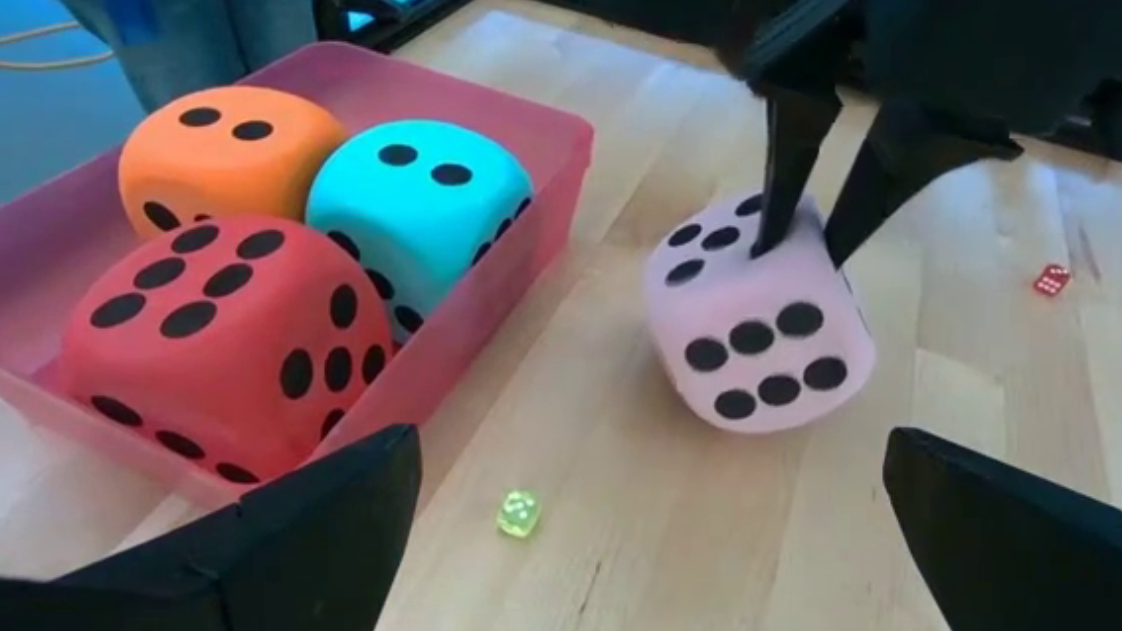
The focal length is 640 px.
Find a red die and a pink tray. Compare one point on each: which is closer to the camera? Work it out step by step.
Red die: at (228, 345), depth ≈ 18.9 cm
Pink tray: at (38, 248), depth ≈ 28.4 cm
Depths: 18.9 < 28.4
Closer: red die
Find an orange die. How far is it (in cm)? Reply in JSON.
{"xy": [222, 157], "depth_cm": 26.1}
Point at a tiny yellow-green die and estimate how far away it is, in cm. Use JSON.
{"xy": [517, 513], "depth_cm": 26.2}
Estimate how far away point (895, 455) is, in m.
0.105
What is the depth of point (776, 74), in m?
0.199
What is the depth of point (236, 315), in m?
0.194
